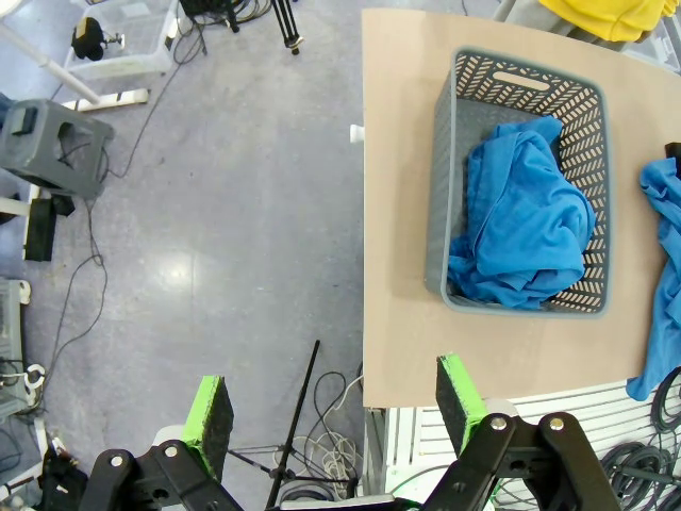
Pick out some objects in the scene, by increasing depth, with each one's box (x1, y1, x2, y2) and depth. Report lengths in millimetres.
1. blue cloth: [448, 117, 595, 310], 379 mm
2. gray plastic basket: [425, 48, 612, 317], 469 mm
3. blue cloth: [627, 159, 681, 400], 479 mm
4. black tripod: [228, 340, 359, 509], 979 mm
5. gray plastic stool: [0, 99, 114, 199], 982 mm
6. black tripod: [271, 0, 303, 55], 1289 mm
7. clear plastic bin: [65, 0, 186, 80], 1394 mm

